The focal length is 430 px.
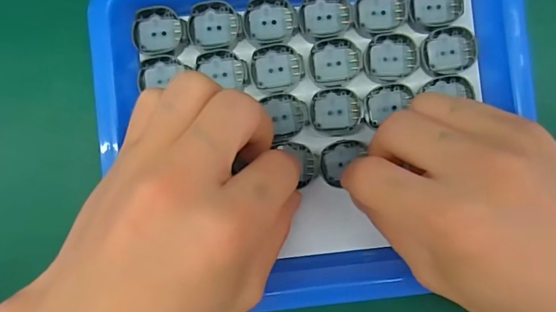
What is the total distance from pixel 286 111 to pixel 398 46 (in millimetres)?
70

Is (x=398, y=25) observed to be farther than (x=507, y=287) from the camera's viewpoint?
Yes

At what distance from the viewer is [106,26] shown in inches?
8.66

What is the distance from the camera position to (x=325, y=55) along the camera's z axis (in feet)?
0.758

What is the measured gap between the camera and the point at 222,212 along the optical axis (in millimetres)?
151

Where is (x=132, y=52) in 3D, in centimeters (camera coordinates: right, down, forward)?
(-7.6, -5.5, 23.2)

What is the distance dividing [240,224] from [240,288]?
3.5 cm

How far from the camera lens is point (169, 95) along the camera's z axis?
0.561 ft

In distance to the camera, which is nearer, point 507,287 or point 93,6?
point 507,287

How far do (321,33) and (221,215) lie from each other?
0.125 metres

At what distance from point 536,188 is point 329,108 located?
0.355ft

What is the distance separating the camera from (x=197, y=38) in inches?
9.14

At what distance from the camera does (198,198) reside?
151 mm

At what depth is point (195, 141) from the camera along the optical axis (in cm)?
16.2

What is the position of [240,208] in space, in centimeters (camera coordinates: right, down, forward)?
(-1.3, 1.8, 15.3)

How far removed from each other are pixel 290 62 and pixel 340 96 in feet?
0.105

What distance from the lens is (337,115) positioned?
23.2 centimetres

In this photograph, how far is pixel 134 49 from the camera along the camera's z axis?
232 mm

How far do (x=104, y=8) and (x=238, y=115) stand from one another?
104mm

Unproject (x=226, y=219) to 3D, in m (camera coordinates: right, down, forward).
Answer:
(-0.017, 0.022, 0.150)
